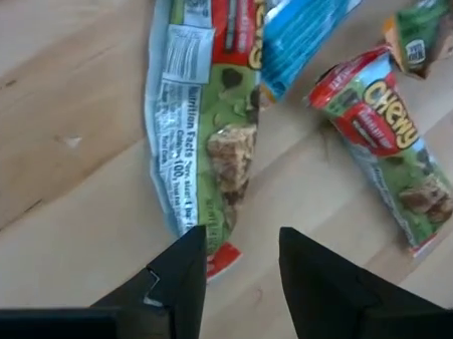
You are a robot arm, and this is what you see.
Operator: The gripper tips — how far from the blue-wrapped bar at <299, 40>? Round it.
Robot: 3 inches.
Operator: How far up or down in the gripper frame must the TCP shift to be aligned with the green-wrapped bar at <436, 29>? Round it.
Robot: Up 3 inches.
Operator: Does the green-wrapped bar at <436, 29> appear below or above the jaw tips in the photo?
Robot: Above.
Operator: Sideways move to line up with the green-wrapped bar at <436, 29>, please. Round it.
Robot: Right 3 inches.
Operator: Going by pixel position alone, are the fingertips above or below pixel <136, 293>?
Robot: Above.
